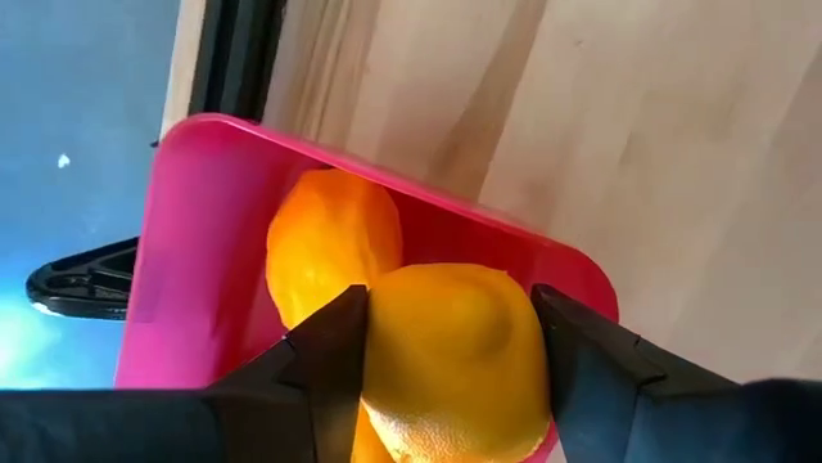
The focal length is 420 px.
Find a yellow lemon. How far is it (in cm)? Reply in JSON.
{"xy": [455, 386], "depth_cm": 8.6}
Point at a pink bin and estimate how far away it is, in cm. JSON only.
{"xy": [203, 320], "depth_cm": 15.3}
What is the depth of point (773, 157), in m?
0.142
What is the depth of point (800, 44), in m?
0.134
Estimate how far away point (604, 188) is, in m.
0.153
